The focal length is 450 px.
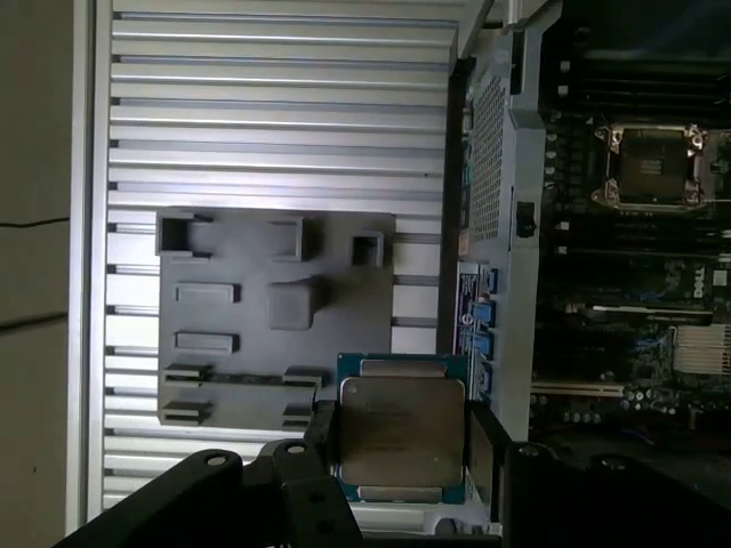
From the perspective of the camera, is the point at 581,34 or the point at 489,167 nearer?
the point at 489,167

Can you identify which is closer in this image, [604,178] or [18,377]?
[604,178]

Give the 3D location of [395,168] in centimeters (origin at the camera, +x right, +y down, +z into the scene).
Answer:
(2.7, -10.3, 42.0)

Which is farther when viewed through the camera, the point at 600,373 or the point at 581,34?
the point at 600,373

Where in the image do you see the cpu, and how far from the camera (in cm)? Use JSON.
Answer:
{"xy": [401, 429], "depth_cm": 15.5}

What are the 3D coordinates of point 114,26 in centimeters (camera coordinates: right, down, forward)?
(-23.8, -23.9, 42.2)

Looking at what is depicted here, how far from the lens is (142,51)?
42.2cm

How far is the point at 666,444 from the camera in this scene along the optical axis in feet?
1.15

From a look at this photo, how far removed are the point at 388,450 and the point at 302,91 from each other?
1.181 feet

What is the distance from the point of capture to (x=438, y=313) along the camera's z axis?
42.5cm

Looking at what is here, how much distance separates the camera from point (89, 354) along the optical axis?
43.8 centimetres

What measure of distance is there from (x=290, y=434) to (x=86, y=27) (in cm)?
43.0

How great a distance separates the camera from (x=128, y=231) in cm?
43.0

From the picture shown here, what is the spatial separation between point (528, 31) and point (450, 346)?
25.2cm

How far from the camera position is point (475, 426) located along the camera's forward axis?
14.5 cm

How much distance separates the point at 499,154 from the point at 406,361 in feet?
0.56

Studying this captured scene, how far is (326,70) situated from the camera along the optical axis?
0.42 meters

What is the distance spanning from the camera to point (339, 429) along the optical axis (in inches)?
6.15
